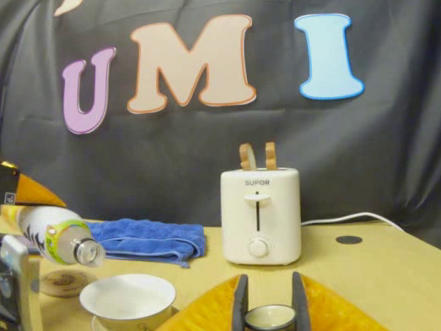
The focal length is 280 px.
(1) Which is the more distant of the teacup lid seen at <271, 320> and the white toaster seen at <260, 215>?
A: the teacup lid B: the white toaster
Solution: B
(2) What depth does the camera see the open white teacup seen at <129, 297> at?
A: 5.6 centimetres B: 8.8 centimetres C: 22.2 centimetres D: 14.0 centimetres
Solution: C
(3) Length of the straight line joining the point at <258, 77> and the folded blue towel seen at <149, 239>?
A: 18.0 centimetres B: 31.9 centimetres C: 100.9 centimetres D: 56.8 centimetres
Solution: D
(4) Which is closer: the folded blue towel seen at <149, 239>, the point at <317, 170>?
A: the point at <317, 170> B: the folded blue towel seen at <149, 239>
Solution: B
